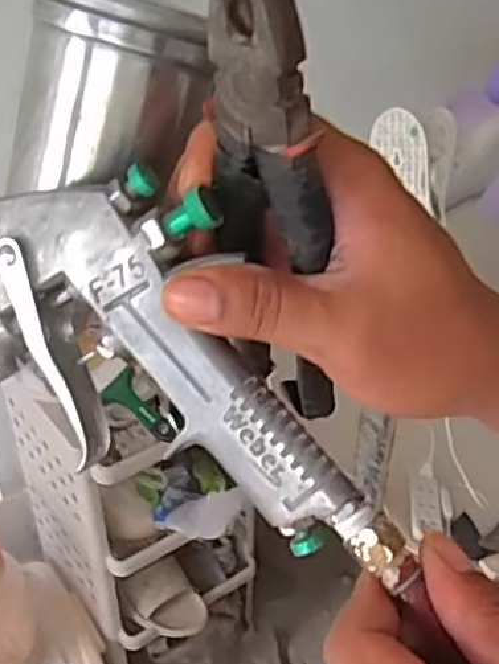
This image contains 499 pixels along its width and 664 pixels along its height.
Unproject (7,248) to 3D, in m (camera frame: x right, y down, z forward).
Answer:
(-0.087, -0.030, 0.267)

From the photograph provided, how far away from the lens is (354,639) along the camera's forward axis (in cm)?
22.3

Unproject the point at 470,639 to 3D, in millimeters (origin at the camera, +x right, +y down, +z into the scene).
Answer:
(65, 91, 222)

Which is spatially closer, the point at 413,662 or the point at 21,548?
the point at 413,662

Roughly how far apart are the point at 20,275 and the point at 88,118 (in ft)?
0.205

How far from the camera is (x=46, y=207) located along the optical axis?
0.263 m

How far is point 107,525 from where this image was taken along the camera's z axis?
1166mm

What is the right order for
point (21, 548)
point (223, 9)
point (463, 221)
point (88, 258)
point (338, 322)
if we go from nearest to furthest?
point (223, 9) < point (338, 322) < point (88, 258) < point (21, 548) < point (463, 221)

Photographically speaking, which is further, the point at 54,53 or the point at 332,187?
the point at 54,53

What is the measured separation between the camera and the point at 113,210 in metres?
0.253

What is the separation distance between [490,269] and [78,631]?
1.101 m

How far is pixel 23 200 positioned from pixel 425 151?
67.9 centimetres

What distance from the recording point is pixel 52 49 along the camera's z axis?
0.897 feet

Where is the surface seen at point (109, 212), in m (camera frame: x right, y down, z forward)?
(-0.047, -0.040, 0.253)

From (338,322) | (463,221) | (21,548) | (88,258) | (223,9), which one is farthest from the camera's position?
(463,221)

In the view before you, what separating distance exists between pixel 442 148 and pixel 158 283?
0.734m

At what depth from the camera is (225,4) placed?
0.203m

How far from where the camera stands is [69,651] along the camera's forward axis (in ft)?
4.096

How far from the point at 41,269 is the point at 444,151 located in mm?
736

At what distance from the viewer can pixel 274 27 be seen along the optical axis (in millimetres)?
199

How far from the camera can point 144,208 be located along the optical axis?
0.257m

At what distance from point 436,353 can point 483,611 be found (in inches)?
3.10
